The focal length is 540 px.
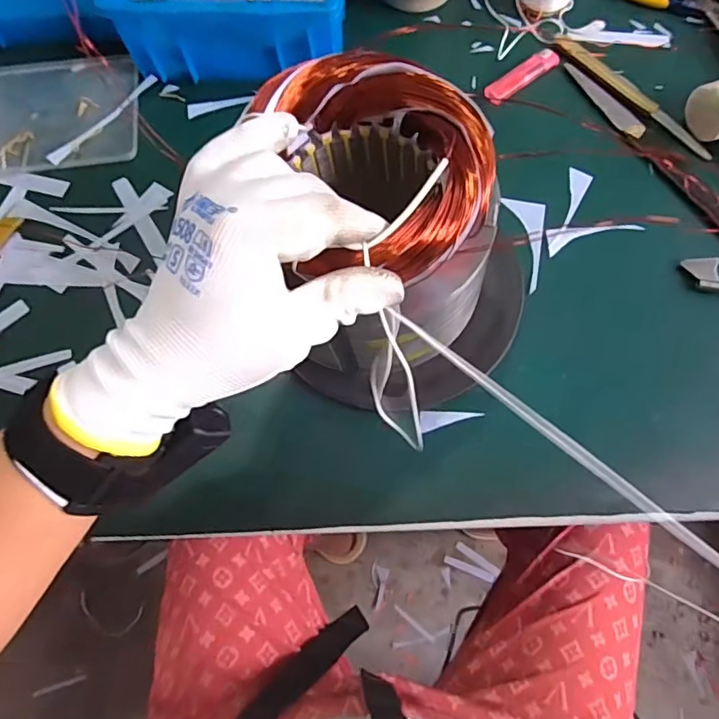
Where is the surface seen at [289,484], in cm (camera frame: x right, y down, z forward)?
(-4.9, 8.9, 40.2)

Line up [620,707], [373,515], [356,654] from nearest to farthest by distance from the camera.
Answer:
[373,515] → [620,707] → [356,654]

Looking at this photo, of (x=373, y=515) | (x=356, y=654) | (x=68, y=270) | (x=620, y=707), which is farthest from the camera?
(x=356, y=654)

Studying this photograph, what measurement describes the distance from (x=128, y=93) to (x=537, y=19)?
1.314 feet

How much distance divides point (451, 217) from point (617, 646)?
1.589 ft

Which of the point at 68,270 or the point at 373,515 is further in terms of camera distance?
the point at 68,270

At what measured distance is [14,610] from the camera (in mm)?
282

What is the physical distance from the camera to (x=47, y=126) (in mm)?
499

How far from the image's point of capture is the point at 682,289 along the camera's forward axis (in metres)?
0.408

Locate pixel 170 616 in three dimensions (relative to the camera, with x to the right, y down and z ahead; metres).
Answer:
(-0.190, 0.260, 0.584)

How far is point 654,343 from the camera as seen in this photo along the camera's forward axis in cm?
39.7

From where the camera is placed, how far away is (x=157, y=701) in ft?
1.782

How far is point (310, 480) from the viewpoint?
1.313 ft

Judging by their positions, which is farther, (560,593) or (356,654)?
(356,654)

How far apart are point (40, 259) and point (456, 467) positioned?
14.57 inches

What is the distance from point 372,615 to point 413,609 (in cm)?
7.9

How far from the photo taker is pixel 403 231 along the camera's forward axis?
0.813 ft

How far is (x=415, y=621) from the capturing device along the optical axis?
1047mm

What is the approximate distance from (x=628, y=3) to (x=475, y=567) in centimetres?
93.6

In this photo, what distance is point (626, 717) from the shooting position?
19.96 inches

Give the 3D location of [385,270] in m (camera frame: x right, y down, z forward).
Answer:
(0.012, -0.040, 0.241)

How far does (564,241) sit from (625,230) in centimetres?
5.2

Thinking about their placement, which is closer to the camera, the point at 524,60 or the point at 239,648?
the point at 524,60
